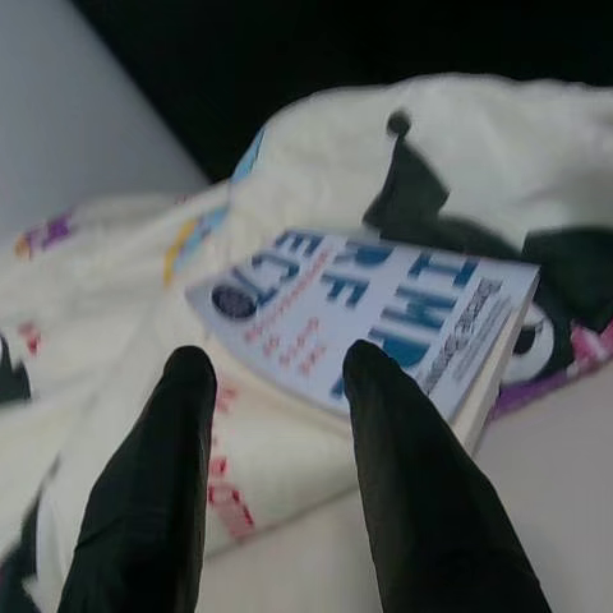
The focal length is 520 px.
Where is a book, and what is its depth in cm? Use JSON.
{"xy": [287, 309], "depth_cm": 35.4}
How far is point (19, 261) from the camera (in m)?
0.679
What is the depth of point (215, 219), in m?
0.509
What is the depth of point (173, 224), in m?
0.585
